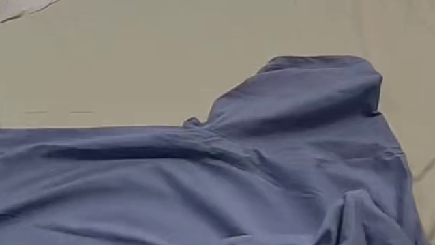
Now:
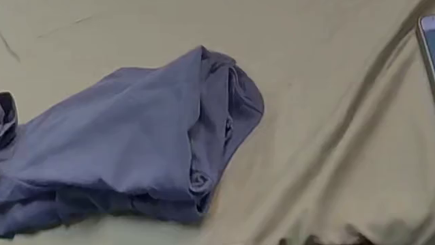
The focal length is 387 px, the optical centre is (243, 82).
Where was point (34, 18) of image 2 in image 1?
[29, 81]
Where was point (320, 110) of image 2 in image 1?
out of view
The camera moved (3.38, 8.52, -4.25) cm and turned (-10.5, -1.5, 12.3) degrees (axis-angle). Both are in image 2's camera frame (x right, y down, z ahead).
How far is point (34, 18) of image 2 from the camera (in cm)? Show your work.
Same point in image 1: (29, 81)
Lens distortion: too large to triangulate
Depth ≈ 64.1 cm
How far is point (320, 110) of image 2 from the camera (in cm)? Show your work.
Same point in image 1: out of view, so can't triangulate
Depth ≈ 29.0 cm
